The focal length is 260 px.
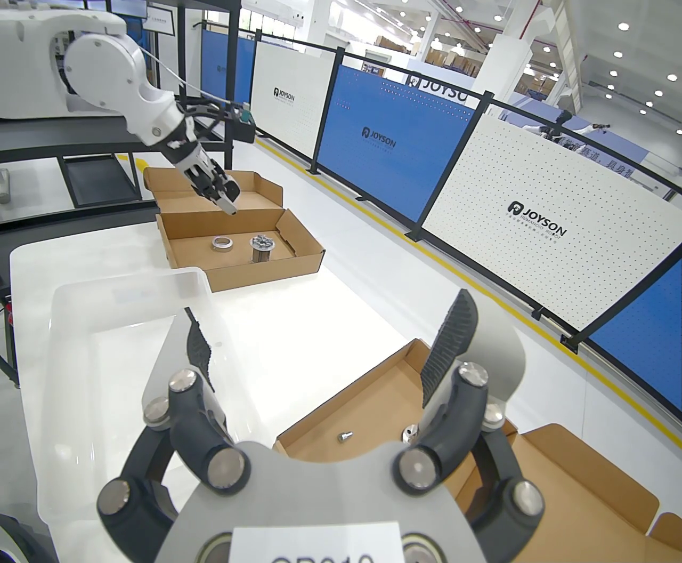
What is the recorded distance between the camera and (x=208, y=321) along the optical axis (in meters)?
0.437

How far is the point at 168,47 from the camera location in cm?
277.8

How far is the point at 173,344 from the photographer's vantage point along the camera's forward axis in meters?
0.092

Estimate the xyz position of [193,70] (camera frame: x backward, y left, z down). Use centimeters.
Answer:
(-316.2, 187.8, -270.7)

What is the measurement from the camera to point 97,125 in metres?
0.618

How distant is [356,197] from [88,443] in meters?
2.272

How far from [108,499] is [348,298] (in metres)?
0.521

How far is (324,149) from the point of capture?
2.302 metres

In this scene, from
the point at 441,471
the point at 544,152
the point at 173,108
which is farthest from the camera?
the point at 544,152

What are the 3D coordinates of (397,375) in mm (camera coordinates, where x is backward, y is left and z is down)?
(-454, -106, 174)

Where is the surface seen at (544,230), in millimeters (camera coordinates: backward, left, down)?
(-1434, -1196, -274)

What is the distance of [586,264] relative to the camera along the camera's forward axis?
1.333 metres

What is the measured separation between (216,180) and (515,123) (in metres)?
1.802

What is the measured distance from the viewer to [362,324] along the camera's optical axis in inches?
20.69

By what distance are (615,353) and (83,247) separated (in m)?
2.293

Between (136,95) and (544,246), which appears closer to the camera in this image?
(136,95)

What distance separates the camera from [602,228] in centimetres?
124.5

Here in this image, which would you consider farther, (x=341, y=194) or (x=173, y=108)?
(x=341, y=194)

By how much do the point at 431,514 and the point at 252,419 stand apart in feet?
1.126

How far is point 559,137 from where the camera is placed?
1.314m

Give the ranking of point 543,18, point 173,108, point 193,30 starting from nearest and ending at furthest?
point 173,108, point 543,18, point 193,30

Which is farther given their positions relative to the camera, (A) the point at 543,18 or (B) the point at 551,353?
(A) the point at 543,18

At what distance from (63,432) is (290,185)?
82.02 inches
